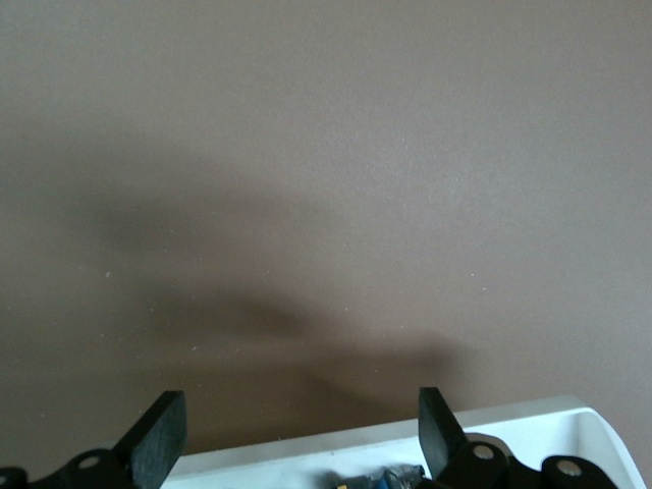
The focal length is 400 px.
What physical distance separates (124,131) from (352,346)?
0.173 meters

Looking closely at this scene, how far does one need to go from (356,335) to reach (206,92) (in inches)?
6.23

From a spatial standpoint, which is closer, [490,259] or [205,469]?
[205,469]

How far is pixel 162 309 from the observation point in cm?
22.4

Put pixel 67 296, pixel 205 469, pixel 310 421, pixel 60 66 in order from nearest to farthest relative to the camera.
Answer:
pixel 205 469 < pixel 60 66 < pixel 67 296 < pixel 310 421

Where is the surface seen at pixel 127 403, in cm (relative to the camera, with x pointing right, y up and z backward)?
(-12.0, -9.2, -23.3)

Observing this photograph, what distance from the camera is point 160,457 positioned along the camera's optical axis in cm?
12.8

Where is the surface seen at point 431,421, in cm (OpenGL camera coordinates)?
(3.4, -5.7, -12.9)

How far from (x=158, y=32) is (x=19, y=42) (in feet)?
0.219

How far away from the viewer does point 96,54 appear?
0.197 m

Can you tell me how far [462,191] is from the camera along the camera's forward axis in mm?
224

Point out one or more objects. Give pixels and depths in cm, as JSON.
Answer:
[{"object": "drawer", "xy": [408, 448], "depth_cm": 16.9}]

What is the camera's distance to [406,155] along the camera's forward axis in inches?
8.58

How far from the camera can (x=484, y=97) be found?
21.5cm

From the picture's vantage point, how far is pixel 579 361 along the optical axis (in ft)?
0.819

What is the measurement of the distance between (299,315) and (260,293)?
26mm

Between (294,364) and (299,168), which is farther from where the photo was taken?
(294,364)

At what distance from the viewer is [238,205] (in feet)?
0.709
